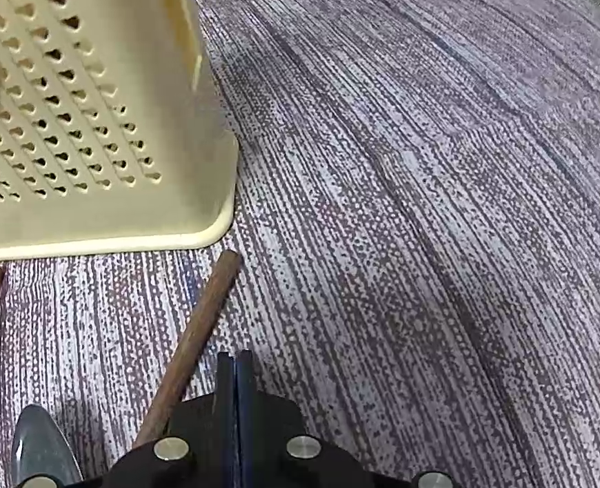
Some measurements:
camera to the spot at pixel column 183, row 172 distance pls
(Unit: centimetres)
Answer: 12.8 cm
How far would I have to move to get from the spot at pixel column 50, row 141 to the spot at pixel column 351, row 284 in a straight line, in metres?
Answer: 0.108 m
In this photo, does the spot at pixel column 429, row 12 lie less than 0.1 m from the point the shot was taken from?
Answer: No
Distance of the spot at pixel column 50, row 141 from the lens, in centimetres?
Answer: 11.0 cm
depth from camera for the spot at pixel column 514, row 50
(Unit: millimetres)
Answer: 216 mm
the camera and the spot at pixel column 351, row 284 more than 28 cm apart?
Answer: No
